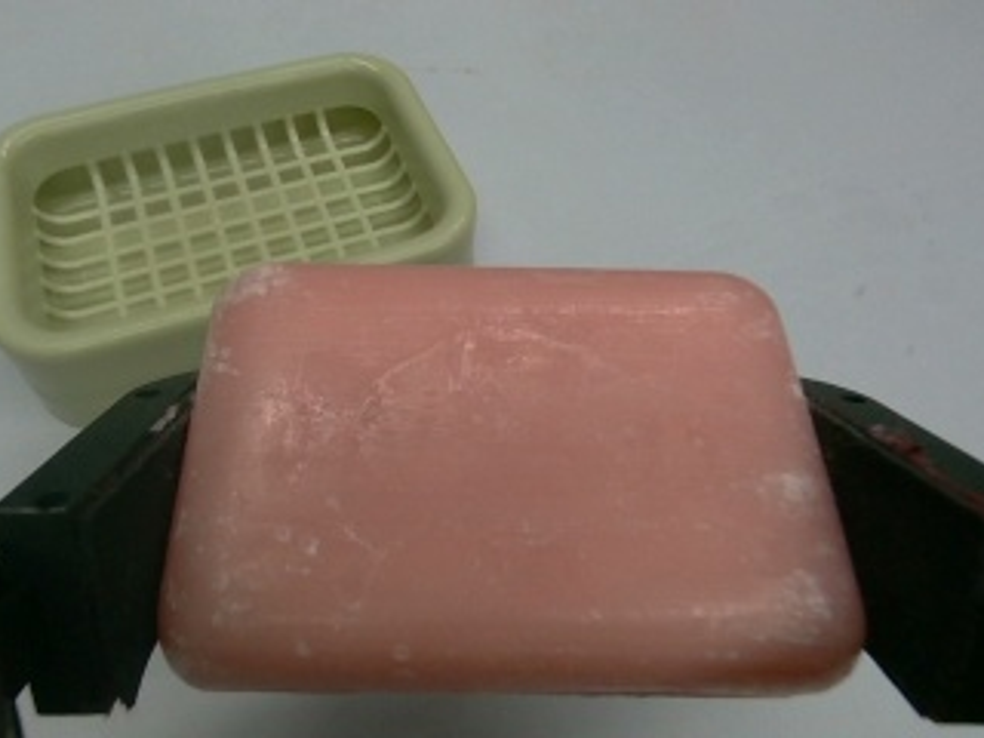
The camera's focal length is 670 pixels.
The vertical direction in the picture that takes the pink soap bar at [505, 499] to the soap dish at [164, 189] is up.
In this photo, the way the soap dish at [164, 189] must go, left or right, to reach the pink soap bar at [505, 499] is right.
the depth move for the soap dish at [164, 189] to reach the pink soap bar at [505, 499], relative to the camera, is closer
